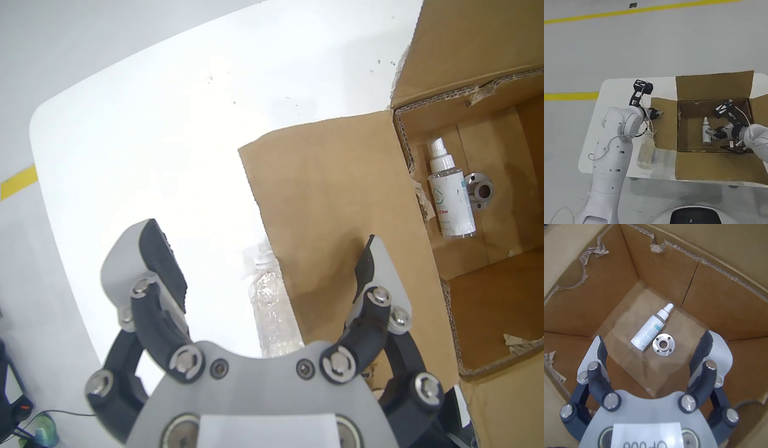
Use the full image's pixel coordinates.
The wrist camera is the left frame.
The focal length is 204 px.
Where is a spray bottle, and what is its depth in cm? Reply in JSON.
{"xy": [450, 200], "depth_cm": 26.0}
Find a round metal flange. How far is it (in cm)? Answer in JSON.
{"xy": [480, 191], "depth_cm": 27.0}
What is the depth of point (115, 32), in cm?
33.8
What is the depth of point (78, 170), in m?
0.339
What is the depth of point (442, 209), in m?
0.272
